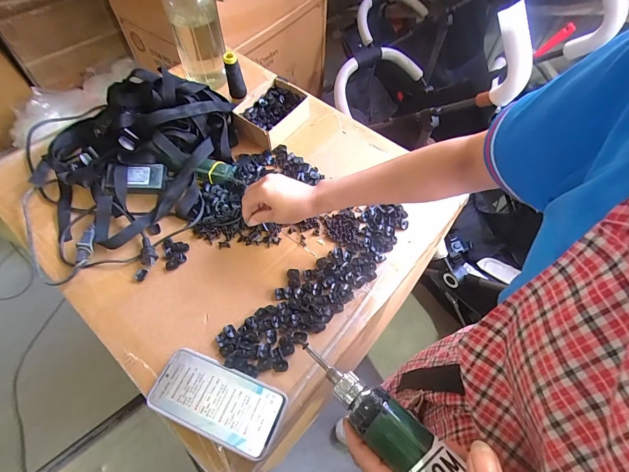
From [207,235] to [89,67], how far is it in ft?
5.270

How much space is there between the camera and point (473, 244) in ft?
3.783

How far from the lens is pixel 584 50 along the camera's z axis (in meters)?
0.866

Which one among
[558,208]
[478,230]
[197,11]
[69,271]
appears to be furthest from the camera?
[478,230]

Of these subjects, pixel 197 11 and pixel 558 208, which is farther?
pixel 197 11

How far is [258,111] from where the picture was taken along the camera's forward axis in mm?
678

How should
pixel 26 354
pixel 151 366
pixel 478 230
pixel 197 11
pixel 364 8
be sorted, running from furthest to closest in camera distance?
1. pixel 364 8
2. pixel 26 354
3. pixel 478 230
4. pixel 197 11
5. pixel 151 366

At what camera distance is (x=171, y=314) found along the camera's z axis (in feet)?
1.597

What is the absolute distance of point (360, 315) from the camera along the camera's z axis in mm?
485

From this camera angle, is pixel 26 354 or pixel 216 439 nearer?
pixel 216 439

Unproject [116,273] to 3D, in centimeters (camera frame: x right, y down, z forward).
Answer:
(-30.6, 5.8, 52.0)

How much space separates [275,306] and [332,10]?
7.541ft

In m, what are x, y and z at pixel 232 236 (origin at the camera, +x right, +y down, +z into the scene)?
(-0.138, 0.001, 0.561)

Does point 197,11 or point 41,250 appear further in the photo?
point 197,11

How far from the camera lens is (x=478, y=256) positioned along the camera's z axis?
3.740 feet

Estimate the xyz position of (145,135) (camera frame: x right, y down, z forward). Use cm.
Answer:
(-28.8, -17.0, 57.2)

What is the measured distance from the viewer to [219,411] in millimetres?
409

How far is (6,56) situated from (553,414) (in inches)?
83.17

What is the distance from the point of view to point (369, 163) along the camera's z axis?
2.234ft

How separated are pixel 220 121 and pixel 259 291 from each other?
1.111ft

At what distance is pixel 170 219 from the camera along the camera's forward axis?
1.881ft

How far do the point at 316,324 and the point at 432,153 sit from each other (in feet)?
0.910

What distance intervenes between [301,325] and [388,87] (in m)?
1.364
